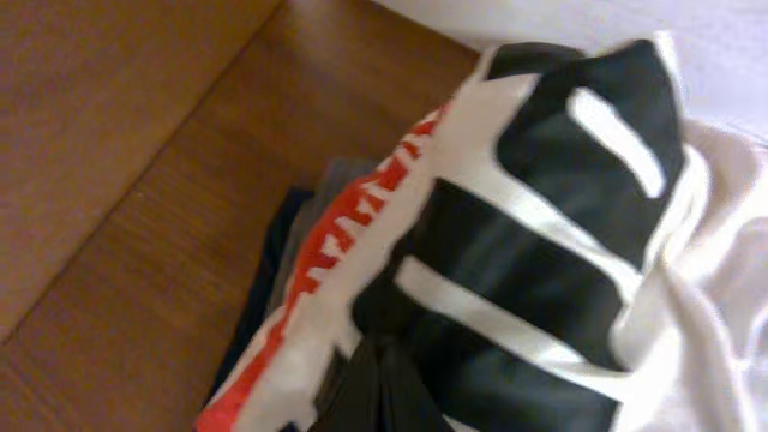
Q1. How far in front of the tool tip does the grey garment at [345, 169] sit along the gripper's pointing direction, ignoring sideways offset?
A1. 17.1 cm

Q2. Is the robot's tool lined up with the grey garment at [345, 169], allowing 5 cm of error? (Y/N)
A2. Y

